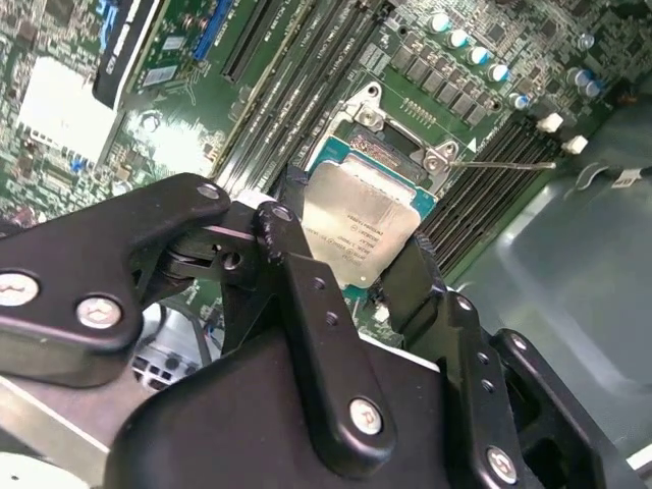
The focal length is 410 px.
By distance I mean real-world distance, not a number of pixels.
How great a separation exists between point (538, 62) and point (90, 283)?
9.29 inches

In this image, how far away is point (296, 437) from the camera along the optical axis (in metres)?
0.064

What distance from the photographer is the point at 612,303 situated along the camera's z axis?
172 millimetres

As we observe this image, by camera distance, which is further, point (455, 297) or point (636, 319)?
point (636, 319)

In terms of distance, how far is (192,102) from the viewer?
221 millimetres

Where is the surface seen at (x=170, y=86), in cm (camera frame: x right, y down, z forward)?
(-8.3, -8.4, 21.7)

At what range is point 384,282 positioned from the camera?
0.507 feet

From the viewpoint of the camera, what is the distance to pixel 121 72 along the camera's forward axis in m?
0.149

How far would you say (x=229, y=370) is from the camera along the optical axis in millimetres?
69

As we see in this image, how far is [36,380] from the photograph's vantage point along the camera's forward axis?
58mm

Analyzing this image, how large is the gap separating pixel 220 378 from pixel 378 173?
0.311ft

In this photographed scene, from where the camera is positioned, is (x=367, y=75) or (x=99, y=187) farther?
(x=99, y=187)

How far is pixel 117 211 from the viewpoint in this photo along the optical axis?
0.084 metres

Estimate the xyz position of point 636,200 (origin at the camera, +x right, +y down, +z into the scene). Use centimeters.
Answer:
(14.8, -2.0, 18.9)

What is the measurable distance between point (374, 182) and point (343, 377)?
3.40 inches

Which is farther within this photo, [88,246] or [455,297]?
[455,297]

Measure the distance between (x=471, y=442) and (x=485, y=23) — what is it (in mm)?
207

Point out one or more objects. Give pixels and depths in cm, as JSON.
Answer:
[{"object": "cpu", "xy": [360, 225], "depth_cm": 14.8}]
